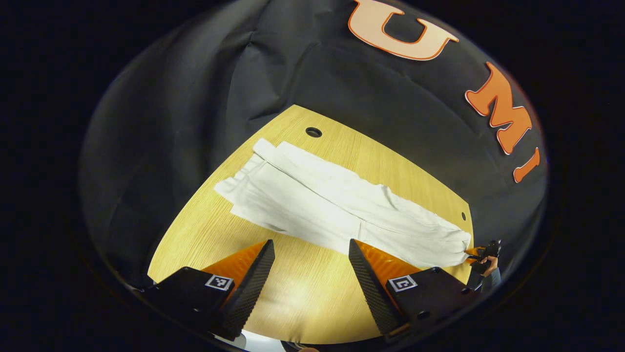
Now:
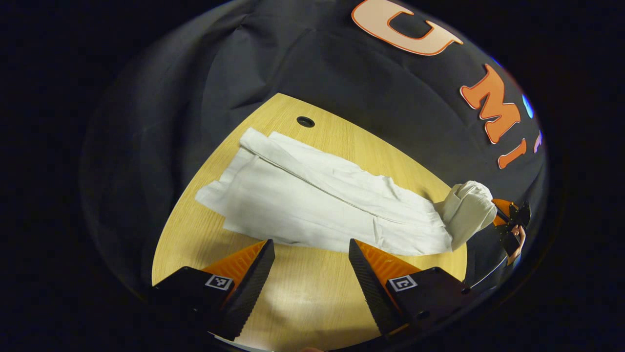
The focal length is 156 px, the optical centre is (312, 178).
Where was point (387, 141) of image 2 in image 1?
[397, 151]
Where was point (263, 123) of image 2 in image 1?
[274, 133]
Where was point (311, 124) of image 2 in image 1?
[319, 134]
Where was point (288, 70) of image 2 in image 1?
[300, 84]
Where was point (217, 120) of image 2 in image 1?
[238, 128]
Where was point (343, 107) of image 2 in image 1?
[352, 118]
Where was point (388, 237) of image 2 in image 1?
[375, 242]
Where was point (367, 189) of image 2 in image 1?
[362, 195]
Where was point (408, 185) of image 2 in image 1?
[411, 196]
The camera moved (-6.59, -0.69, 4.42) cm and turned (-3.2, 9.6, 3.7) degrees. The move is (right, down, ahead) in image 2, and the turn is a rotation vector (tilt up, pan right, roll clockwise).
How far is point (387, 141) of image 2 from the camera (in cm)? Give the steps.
In image 1: (397, 151)
Lens distortion: too large to triangulate
Estimated depth ≈ 57.5 cm
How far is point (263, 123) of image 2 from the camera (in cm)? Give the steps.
In image 1: (274, 133)
Lens distortion: too large to triangulate
Estimated depth ≈ 34.5 cm
